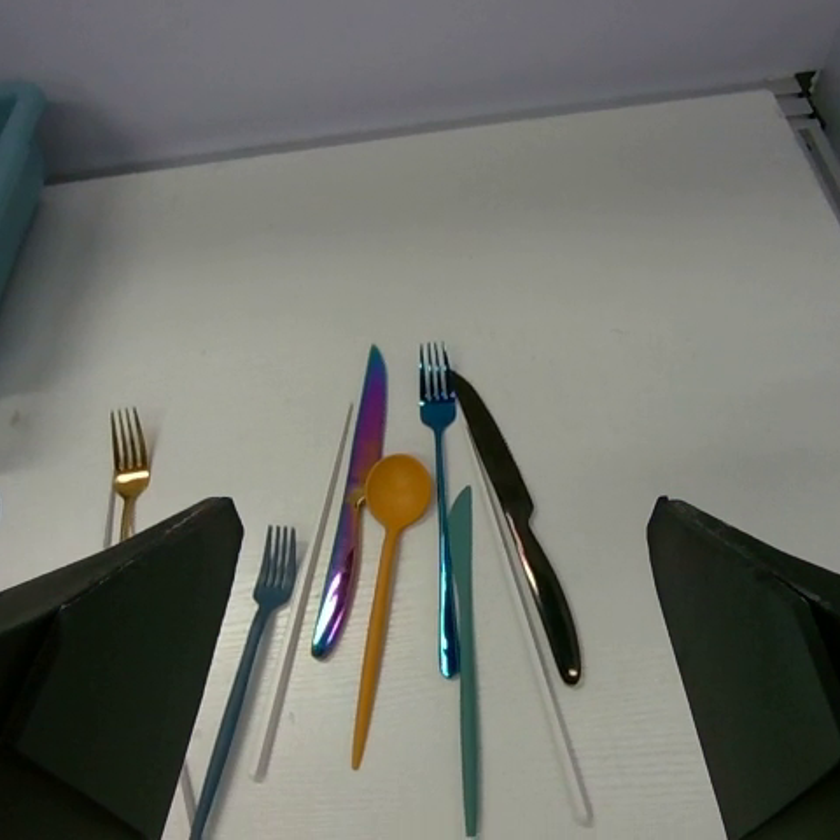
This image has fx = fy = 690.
Question: Quick one, camera's view: which side of the black knife at (515, 525) is farther from the gripper, left or right?
A. left
B. right
Answer: B

Question: Seen from the wrist camera, if a straight sideways move brings the gripper against the black knife at (515, 525), which side of the black knife at (515, 525), right or left, stays untouched?
A. left
B. right
Answer: B

